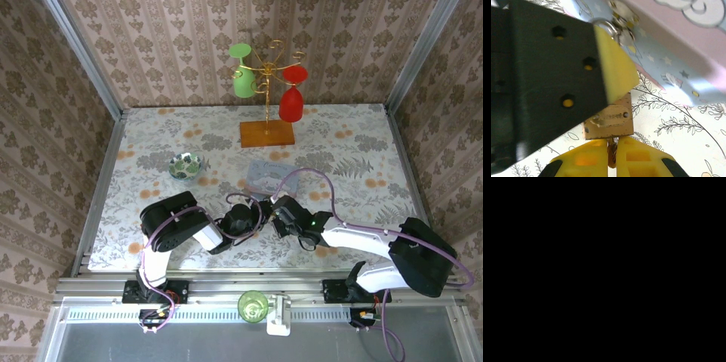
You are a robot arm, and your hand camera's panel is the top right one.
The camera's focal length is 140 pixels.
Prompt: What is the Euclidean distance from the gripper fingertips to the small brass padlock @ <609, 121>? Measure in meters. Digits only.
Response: 0.023

